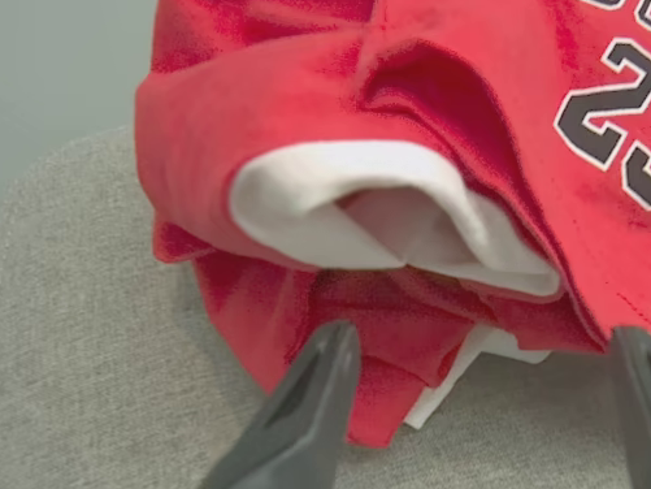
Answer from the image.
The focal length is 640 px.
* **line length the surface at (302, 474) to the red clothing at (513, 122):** 61 mm
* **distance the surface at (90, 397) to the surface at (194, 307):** 39 mm
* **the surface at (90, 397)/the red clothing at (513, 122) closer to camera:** The red clothing at (513, 122)
